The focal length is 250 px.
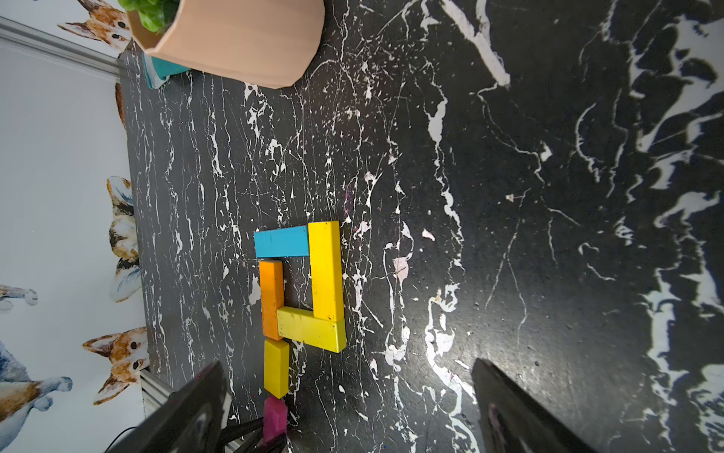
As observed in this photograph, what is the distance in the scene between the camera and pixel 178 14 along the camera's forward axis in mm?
158

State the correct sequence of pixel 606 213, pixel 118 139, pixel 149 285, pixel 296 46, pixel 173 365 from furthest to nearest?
pixel 118 139 → pixel 149 285 → pixel 173 365 → pixel 296 46 → pixel 606 213

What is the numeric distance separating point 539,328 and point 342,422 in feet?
0.69

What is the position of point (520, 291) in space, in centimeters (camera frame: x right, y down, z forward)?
(11.2, 3.9, 16.7)

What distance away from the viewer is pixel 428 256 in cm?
20.2

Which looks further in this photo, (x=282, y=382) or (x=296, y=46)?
(x=282, y=382)

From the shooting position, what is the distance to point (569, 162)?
0.489 feet

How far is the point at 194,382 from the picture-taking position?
0.07 metres

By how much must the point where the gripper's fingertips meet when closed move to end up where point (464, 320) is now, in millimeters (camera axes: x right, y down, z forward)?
(84, 13, 94)

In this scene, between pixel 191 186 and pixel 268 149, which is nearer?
pixel 268 149

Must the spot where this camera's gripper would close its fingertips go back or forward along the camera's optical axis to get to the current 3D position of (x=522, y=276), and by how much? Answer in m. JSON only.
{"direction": "forward", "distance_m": 0.071}

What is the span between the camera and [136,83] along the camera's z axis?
1.787 feet

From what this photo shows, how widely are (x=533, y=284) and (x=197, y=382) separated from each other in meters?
0.19

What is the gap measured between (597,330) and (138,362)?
3.044 feet

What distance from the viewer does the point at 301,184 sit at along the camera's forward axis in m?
0.28

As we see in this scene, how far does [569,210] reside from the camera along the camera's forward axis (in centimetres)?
15.1

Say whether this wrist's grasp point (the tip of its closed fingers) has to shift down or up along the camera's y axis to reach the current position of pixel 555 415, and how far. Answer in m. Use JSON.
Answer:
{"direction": "down", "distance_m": 0.060}

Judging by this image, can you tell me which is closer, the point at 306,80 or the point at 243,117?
the point at 306,80

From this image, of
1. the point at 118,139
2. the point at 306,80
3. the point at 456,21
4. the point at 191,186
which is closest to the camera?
the point at 456,21

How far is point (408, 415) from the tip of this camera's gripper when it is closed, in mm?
169

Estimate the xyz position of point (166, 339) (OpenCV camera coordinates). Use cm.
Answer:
(-40.1, 22.1, 54.9)

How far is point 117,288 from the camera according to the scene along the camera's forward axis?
25.42 inches

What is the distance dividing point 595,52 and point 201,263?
504 mm

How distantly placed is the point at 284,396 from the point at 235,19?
36.7 cm

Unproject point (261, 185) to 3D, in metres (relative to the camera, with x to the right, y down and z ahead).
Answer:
(-0.114, -0.052, 0.319)

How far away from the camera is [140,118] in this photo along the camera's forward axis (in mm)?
547

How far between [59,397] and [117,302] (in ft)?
0.67
